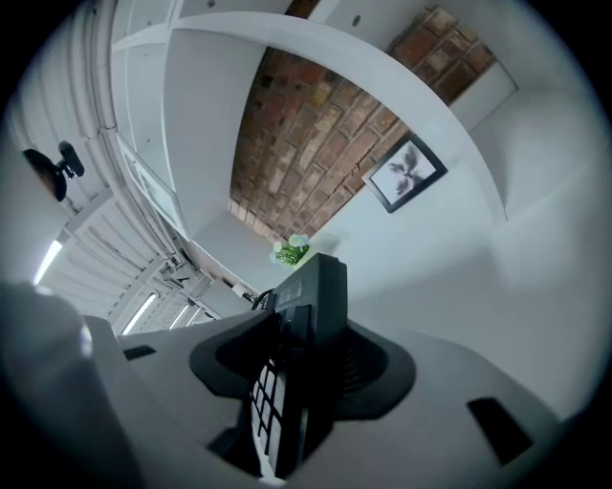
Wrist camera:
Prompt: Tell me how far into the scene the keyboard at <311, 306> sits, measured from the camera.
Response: About 3.4 inches from the camera.

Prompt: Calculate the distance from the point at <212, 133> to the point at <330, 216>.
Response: Roughly 18.7 inches.

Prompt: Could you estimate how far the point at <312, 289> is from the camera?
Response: Around 3.7 inches.

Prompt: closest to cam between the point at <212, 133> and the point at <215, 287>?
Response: The point at <212, 133> is nearer the lens.

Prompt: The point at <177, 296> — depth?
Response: The point at <177, 296> sits about 134.0 inches away.

